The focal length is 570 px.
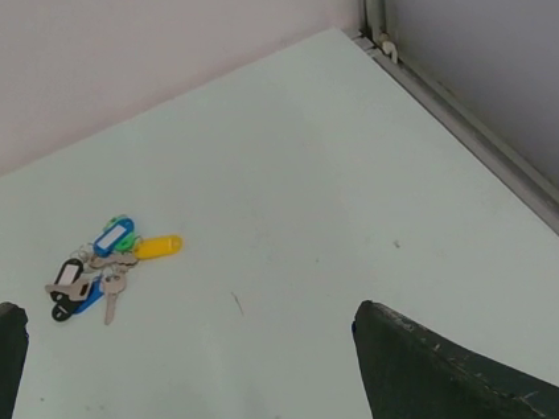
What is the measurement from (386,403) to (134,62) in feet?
1.927

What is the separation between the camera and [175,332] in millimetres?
465

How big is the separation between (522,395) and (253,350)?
1.198 ft

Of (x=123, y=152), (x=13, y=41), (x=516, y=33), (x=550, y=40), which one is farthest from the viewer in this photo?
(x=123, y=152)

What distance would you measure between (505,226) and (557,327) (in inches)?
3.64

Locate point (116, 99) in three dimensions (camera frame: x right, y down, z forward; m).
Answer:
(-0.194, -0.130, 0.662)

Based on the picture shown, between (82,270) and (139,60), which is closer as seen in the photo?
(82,270)

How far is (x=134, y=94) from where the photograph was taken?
0.669 metres

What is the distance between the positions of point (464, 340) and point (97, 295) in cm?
31.0

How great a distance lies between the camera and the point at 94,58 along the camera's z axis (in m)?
0.621

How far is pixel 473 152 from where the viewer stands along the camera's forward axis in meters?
0.541

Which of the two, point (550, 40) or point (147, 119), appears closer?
point (550, 40)

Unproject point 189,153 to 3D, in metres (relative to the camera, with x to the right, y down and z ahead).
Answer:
(-0.099, -0.060, 0.611)

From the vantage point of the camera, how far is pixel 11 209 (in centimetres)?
60.8

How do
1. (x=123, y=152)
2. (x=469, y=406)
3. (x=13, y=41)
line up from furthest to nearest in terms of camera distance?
(x=123, y=152), (x=13, y=41), (x=469, y=406)

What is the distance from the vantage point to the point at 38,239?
1.862 feet

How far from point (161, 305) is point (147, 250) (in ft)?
0.214

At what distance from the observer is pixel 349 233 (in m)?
0.503

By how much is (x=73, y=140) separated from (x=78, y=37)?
0.422ft

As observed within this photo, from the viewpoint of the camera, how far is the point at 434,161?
540 mm

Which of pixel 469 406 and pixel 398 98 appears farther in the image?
pixel 398 98

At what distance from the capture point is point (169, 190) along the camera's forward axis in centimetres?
58.0

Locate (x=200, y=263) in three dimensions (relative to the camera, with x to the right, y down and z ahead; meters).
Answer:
(-0.073, 0.049, 0.509)
